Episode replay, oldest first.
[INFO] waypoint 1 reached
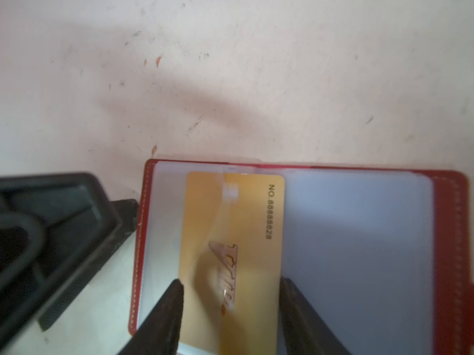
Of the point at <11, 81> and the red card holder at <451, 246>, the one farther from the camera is the point at <11, 81>.
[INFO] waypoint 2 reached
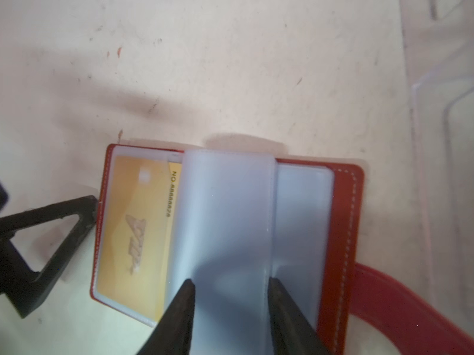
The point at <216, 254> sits 3.7 inches from the camera.
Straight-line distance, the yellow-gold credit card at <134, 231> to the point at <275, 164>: 3.6 inches.
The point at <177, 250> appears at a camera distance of 4.0 inches.
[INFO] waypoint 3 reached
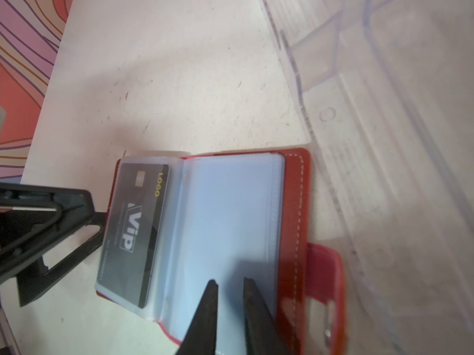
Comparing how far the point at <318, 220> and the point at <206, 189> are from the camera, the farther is the point at <206, 189>.
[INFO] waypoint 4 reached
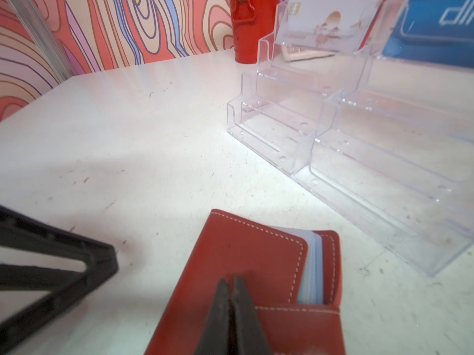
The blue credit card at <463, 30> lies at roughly 4.4 inches from the camera.
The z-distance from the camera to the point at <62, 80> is 20.7 inches.
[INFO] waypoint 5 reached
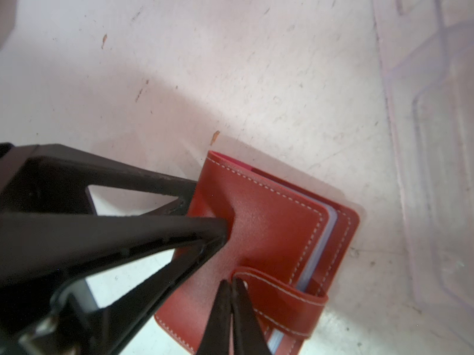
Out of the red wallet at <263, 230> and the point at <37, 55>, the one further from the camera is the point at <37, 55>.
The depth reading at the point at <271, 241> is 3.8 inches.
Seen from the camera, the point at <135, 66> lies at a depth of 5.6 inches.
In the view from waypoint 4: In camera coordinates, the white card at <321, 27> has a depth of 6.5 inches.
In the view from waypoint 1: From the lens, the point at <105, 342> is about 5.2 inches away.
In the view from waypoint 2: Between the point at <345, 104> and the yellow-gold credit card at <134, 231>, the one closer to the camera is the point at <345, 104>.
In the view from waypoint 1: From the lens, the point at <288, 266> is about 4.0 inches away.
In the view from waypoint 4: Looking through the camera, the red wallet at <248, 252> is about 4.2 inches away.
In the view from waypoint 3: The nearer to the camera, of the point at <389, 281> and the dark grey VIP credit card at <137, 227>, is the point at <389, 281>.
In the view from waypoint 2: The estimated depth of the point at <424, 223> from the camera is 3.4 inches.
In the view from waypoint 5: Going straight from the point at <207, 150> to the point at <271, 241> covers 2.5 inches.
